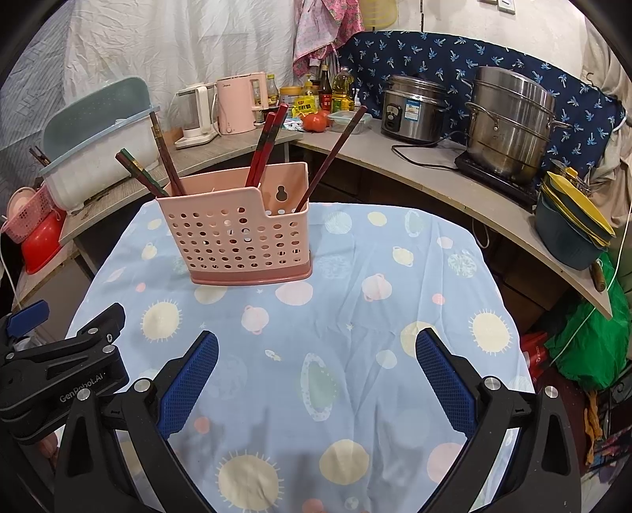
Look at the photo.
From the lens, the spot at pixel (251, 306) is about 0.31 meters away.
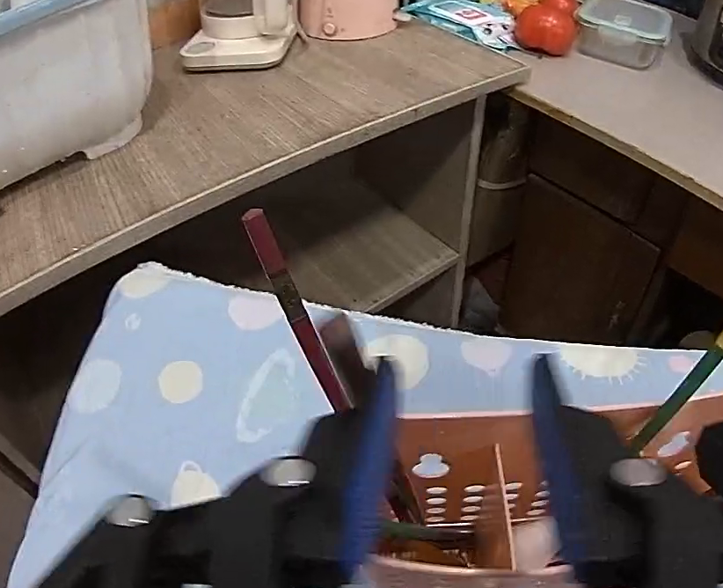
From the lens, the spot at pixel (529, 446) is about 0.22 meters away.
